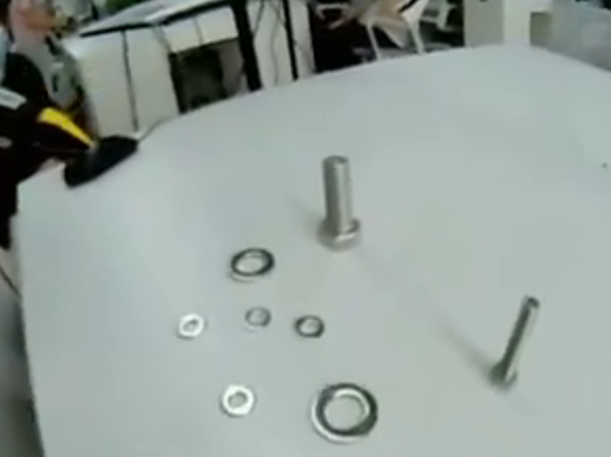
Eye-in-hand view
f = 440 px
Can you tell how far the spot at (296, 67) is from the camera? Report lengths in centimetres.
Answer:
215.9 cm
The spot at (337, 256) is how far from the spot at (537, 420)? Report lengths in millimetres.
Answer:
176 mm
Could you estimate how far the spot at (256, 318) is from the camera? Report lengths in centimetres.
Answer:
26.9 cm
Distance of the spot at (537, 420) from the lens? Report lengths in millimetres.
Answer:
191 mm
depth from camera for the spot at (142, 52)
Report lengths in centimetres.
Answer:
197.0 cm
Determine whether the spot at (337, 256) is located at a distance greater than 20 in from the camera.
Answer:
Nope
